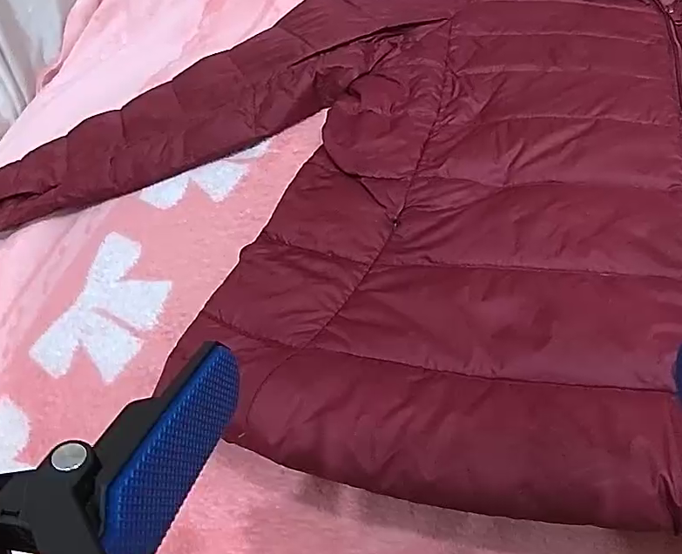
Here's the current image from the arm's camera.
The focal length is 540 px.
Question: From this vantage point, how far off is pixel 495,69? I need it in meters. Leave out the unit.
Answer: 0.345

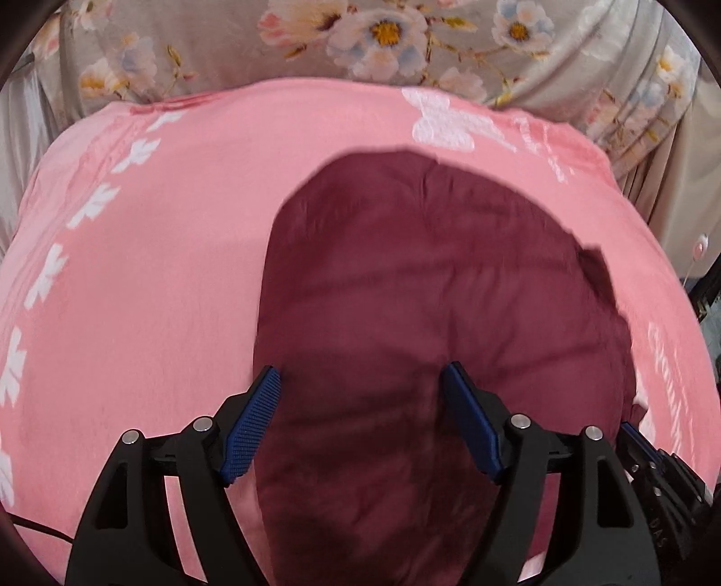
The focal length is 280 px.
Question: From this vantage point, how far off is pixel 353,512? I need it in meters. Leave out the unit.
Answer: 0.085

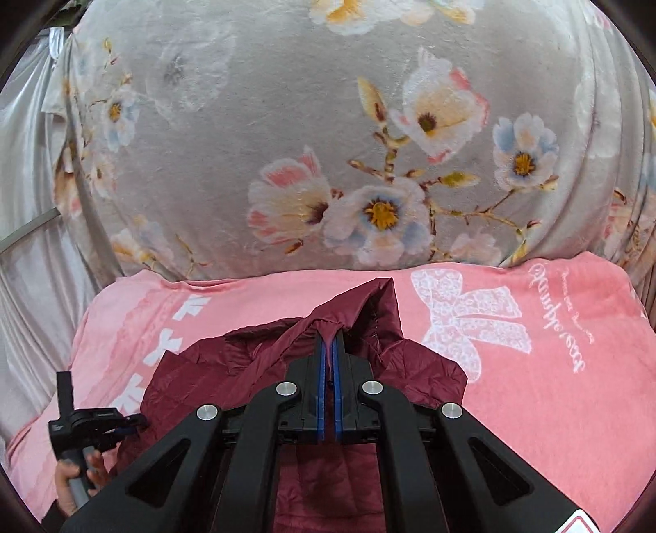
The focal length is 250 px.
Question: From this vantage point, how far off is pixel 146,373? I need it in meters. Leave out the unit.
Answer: 0.412

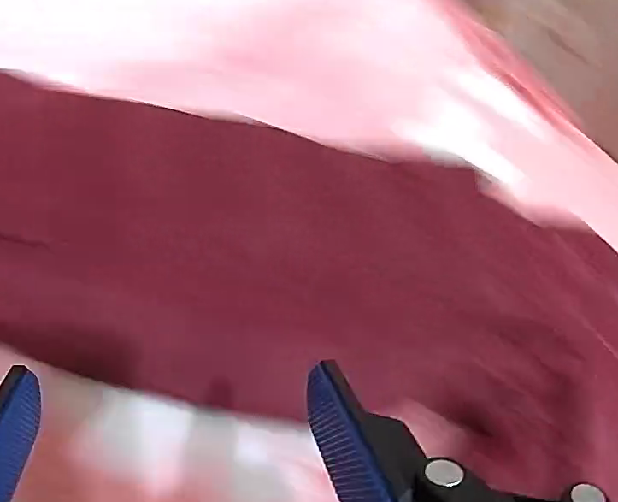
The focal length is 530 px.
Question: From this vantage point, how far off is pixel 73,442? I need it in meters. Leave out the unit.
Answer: 0.141

